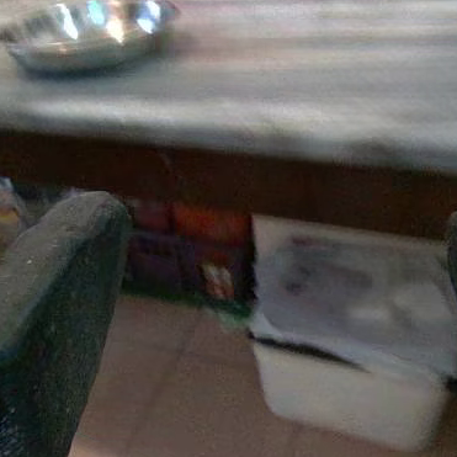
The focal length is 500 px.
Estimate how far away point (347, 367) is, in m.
0.75
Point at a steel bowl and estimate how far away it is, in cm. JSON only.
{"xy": [84, 31], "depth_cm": 47.8}
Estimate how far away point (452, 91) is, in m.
0.32
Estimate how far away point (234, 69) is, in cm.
38.6
